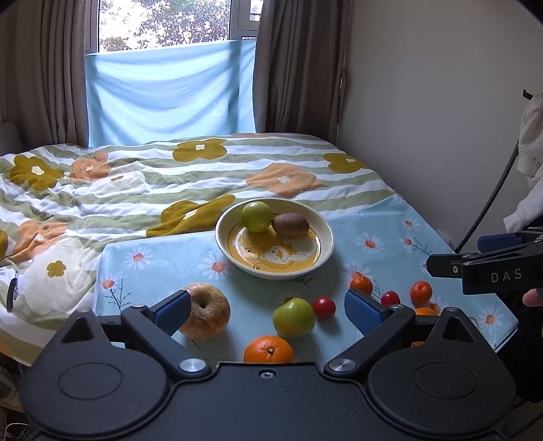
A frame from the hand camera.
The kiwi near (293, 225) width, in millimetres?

45 millimetres wide.

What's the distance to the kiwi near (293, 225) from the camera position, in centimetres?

Around 44.3 centimetres.

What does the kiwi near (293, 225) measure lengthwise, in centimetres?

About 6.7 centimetres.

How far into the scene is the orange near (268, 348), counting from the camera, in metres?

0.261 metres or so.

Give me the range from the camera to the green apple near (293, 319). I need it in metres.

About 0.294 metres from the camera.

